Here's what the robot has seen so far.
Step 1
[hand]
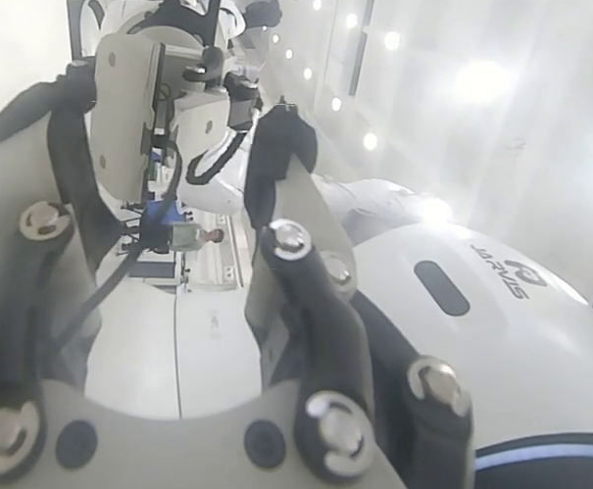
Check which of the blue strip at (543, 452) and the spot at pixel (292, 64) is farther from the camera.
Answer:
The spot at pixel (292, 64)
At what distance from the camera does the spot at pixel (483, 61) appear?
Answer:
190.4 inches
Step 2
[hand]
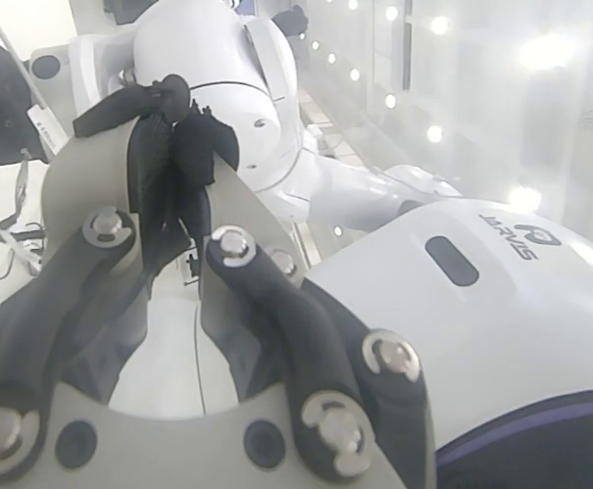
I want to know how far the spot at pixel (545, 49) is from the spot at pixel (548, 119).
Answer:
26.4 inches
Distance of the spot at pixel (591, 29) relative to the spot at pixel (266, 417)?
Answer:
204.8 inches
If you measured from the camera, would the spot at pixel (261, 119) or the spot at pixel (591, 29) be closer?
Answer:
The spot at pixel (261, 119)
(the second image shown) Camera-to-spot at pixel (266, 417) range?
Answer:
2.9 inches
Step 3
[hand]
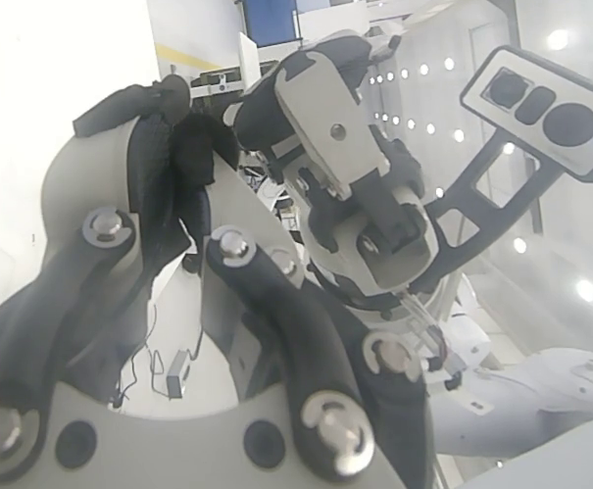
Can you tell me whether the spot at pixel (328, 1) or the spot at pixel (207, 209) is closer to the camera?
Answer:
The spot at pixel (207, 209)
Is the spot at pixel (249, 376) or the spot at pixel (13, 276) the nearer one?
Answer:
The spot at pixel (249, 376)
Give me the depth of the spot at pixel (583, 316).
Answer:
235.6 inches
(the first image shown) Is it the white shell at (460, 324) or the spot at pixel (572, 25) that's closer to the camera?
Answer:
The white shell at (460, 324)
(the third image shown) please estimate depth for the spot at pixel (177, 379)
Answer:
101.6 inches
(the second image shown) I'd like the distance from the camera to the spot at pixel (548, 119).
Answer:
190.6 inches
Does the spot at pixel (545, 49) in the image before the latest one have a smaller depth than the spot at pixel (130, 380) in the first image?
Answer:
Nope
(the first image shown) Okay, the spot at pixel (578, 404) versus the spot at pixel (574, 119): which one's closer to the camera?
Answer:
The spot at pixel (578, 404)
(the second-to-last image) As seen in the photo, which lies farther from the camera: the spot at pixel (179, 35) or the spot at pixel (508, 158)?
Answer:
The spot at pixel (508, 158)
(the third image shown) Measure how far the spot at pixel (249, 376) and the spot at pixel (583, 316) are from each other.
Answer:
259.4 inches
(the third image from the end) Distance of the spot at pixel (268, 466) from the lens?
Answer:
2.6 inches
